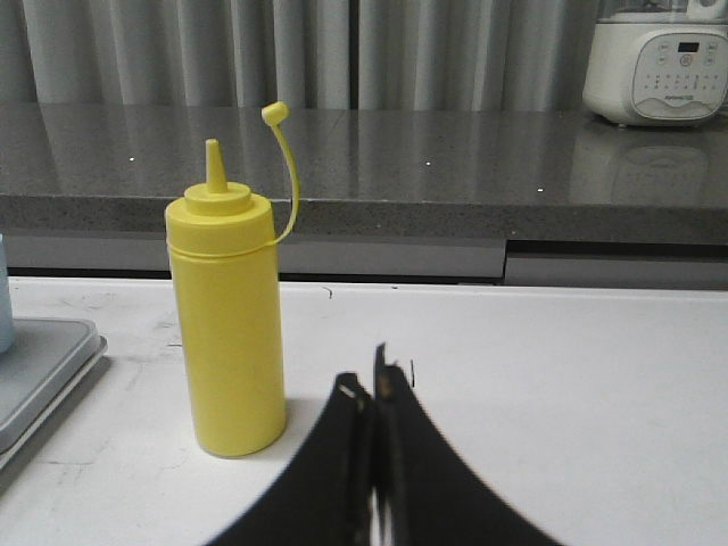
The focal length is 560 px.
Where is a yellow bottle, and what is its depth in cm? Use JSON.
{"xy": [221, 238], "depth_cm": 30.8}
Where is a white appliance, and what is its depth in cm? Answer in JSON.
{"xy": [658, 59], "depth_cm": 82.4}
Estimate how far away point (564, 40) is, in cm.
106.3
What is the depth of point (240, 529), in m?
0.06
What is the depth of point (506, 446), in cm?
38.0
